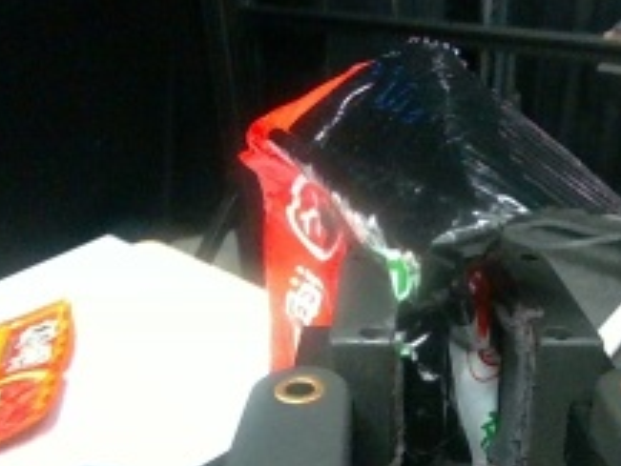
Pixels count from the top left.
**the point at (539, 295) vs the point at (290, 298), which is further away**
I'd go with the point at (290, 298).

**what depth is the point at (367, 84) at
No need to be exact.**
13 cm, roughly.

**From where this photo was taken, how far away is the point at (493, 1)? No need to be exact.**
It's about 157 cm away.

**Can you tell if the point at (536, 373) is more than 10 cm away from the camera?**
no

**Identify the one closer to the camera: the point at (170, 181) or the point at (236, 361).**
The closer one is the point at (236, 361).

